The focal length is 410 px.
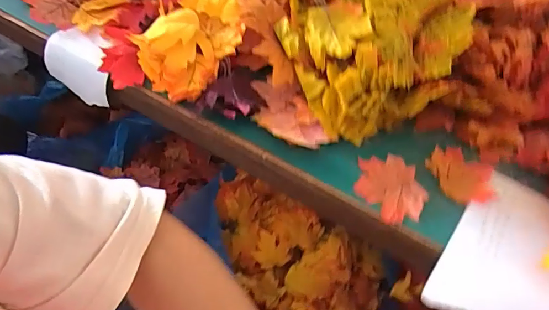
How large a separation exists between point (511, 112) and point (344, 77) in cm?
24.2

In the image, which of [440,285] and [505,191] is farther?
[505,191]

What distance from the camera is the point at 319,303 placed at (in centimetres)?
89.8

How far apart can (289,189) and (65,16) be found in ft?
1.628

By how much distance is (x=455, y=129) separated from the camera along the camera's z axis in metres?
0.572

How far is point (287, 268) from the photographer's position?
0.926m

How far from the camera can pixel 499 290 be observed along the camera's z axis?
1.371 ft

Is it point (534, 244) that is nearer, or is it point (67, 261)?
point (67, 261)

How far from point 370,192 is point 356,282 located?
51.1cm

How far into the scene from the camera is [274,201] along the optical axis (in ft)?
3.332

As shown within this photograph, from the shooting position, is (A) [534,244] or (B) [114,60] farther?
(B) [114,60]

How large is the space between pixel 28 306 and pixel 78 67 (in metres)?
0.486

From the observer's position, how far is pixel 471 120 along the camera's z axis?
1.804 feet

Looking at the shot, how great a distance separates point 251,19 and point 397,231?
344mm

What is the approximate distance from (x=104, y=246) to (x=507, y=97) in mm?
505

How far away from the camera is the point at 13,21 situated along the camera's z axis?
0.707m

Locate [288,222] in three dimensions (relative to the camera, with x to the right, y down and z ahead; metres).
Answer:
(0.032, 0.157, 0.954)

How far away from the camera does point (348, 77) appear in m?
0.475

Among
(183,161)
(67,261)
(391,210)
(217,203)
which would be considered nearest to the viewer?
(67,261)

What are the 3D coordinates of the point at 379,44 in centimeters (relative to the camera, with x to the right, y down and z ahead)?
(14.2, -14.9, 54.9)

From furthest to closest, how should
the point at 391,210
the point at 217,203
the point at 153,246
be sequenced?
the point at 217,203 → the point at 391,210 → the point at 153,246

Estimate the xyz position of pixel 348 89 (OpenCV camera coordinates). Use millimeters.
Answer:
(87, -78, 482)

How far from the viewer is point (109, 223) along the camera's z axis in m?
0.290
